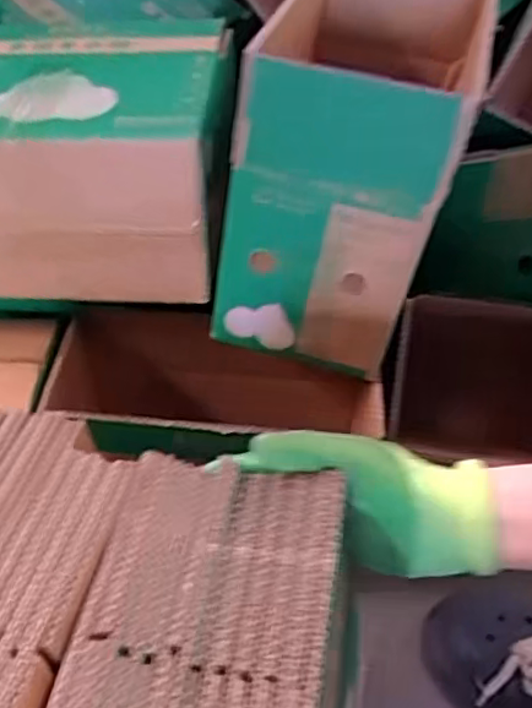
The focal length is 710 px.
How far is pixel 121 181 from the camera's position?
0.514 metres

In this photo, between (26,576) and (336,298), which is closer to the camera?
(26,576)

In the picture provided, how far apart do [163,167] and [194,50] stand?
147mm

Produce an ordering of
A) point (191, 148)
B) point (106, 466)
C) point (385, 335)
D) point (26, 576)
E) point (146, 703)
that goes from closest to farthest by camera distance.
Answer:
point (146, 703) < point (26, 576) < point (106, 466) < point (191, 148) < point (385, 335)

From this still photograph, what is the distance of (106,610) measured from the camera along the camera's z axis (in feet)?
1.178

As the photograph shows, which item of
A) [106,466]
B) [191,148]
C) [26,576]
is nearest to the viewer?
[26,576]

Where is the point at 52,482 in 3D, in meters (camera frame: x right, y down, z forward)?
(-0.133, 0.079, 0.423)

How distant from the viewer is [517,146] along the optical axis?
27.82 inches

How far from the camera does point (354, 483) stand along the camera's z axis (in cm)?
39.7

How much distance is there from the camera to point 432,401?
0.901 meters

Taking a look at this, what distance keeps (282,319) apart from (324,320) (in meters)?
0.032

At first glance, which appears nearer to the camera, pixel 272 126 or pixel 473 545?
pixel 473 545

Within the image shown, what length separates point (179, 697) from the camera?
323 mm

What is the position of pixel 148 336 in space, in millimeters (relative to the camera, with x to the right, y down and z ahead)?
(-110, -15, 664)

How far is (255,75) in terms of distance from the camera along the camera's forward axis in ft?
1.463

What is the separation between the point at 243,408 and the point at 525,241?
29.0cm

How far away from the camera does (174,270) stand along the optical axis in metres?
0.560

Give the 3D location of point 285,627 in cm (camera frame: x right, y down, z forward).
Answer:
(1.0, 13.6, 33.9)

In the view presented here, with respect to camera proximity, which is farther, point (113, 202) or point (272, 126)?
point (113, 202)

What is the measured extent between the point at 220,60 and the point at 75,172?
165mm

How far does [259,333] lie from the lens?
0.577 meters

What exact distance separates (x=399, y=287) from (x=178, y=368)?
9.65 inches

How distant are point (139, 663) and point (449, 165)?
0.349 metres
